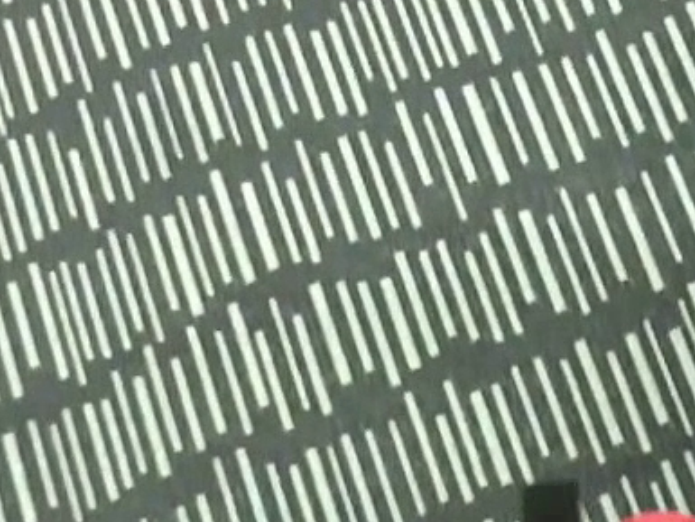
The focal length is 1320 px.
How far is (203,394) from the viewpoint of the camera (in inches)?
12.71

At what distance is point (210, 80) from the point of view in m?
0.35

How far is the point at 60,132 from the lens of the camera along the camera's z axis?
35.4cm

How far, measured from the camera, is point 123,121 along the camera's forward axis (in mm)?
351

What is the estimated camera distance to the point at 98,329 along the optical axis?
335 mm

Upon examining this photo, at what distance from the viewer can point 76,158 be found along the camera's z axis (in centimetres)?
35.1

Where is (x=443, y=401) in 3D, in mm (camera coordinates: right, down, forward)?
(22, 33, 306)

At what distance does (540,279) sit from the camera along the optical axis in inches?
12.17

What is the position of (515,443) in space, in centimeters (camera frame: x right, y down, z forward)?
(3.8, 4.2, 29.9)

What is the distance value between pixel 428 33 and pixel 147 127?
0.245 ft

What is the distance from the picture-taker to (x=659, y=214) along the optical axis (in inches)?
12.06

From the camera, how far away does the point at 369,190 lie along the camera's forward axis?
1.074ft

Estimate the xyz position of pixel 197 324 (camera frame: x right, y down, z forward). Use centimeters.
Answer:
(-3.6, 1.6, 32.9)

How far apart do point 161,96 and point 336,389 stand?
91mm
